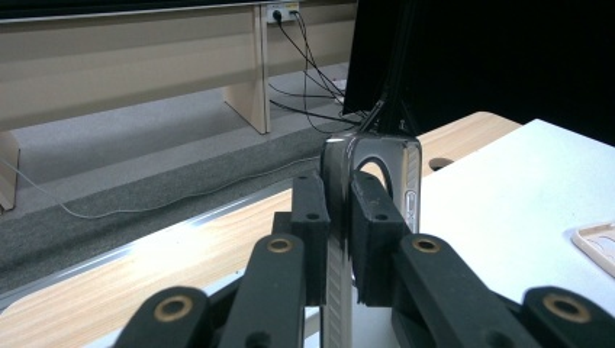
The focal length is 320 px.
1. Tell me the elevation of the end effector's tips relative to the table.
19.3cm
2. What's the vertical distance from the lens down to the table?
26.4cm
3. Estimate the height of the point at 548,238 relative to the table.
0.0cm
